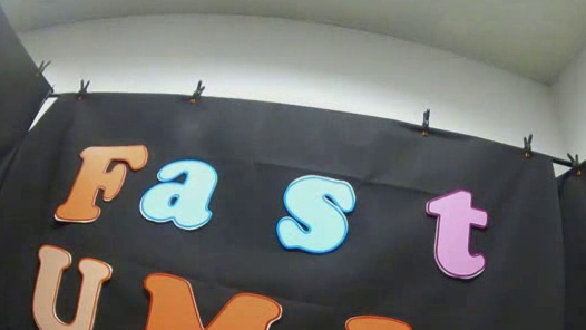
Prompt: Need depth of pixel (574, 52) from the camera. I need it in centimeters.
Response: Approx. 164.5cm

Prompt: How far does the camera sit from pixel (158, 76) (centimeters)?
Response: Approx. 204.7cm

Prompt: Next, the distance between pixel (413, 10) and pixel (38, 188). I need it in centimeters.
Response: Approx. 215.3cm

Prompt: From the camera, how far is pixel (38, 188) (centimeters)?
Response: Approx. 94.2cm

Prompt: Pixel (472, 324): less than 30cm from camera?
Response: Nope

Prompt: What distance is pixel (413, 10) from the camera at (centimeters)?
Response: Approx. 194.9cm

